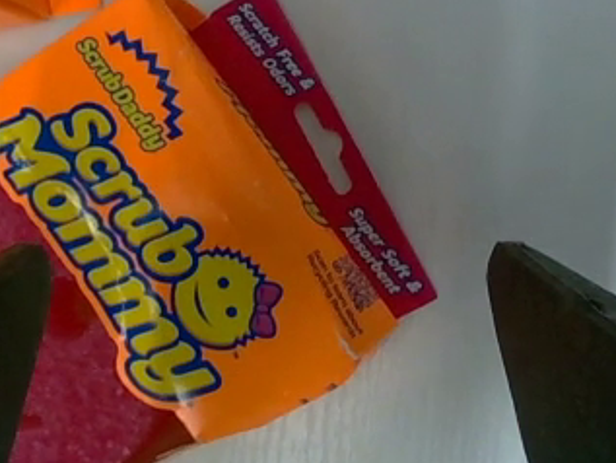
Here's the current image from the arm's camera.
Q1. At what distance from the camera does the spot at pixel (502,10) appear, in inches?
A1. 7.8 inches.

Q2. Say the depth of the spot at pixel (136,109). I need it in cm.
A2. 17.8 centimeters.

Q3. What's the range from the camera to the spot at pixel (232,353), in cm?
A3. 17.8 centimeters.

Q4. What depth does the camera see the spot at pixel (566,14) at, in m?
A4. 0.194 meters.

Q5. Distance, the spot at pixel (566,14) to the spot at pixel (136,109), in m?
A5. 0.112 meters.

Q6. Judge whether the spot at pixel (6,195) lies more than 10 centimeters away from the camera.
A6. Yes.

